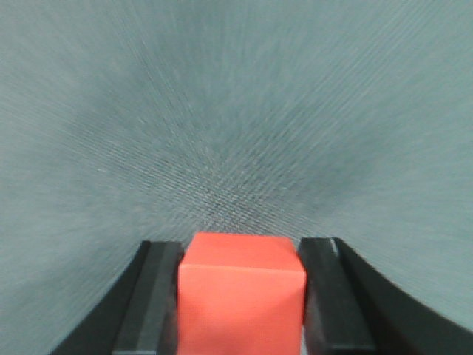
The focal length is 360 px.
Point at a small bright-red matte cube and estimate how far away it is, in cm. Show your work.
Pixel: (242, 286)
Opposite edges: (178, 293), (304, 293)
Apparent size = 304 - 178 = 126 px
Physical size ≈ 3.3 cm
Depth = focal length × physical size / apparent size = 360 × 3.3 / 126 = 9.4 cm
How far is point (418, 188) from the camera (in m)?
0.169
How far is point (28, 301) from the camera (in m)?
0.155
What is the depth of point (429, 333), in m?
0.065
